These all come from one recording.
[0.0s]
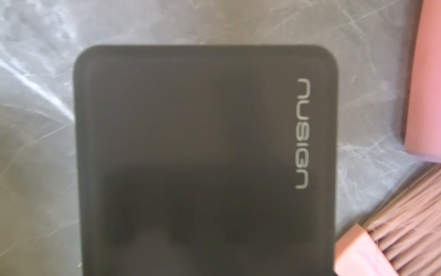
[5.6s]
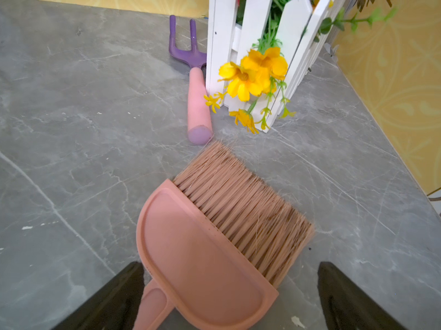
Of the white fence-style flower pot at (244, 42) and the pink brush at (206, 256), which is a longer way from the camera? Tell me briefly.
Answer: Farther: the white fence-style flower pot
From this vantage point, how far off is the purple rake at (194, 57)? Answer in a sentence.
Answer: It's about 268 millimeters away.
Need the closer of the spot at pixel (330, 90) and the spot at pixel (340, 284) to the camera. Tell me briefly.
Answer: The spot at pixel (340, 284).
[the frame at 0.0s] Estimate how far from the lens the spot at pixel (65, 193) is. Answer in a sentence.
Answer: It's 147 millimeters away.
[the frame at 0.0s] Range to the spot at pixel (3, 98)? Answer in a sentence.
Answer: It's about 138 millimeters away.
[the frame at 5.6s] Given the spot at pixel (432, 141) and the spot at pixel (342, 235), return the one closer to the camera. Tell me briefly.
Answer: Should be the spot at pixel (342, 235).
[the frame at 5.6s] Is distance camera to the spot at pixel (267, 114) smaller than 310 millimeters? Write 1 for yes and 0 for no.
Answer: 1
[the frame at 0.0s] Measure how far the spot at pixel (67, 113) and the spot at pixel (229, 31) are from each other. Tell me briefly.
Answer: Best guess: 98 millimeters.
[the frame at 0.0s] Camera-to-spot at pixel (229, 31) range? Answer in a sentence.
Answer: I'd estimate 144 millimeters.
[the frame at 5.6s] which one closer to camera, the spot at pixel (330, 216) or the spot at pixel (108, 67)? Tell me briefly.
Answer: The spot at pixel (330, 216), I think.
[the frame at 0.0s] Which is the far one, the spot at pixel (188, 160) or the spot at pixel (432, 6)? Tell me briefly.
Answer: Probably the spot at pixel (432, 6).
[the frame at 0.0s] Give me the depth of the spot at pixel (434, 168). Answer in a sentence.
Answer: The camera is 161 millimeters from the spot at pixel (434, 168).
